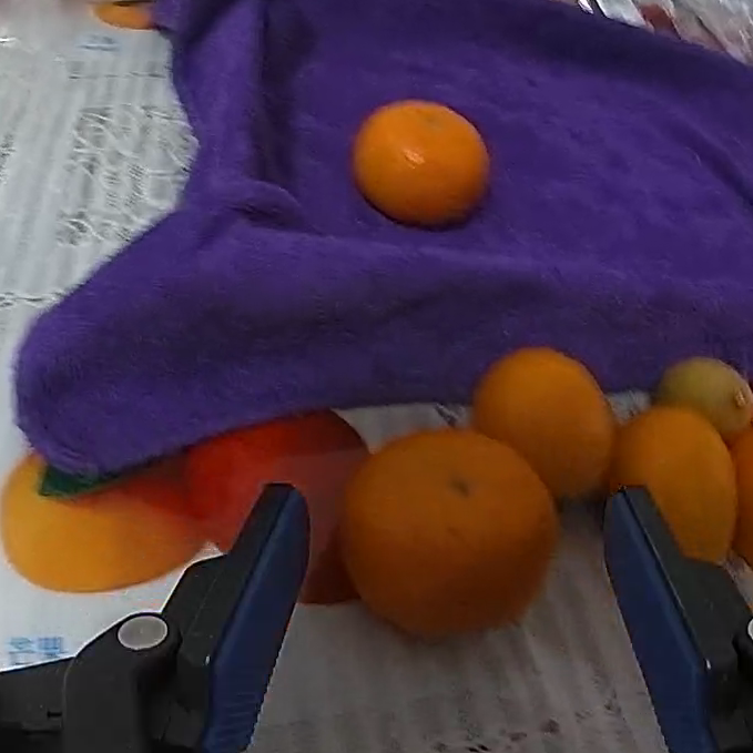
the large orange at 453,529 width across = 4.0 centimeters
distance from camera to the large orange at 453,529 = 11.5 centimeters
the large orange at 453,529 distance from the purple towel at 637,234 = 15.9 centimeters
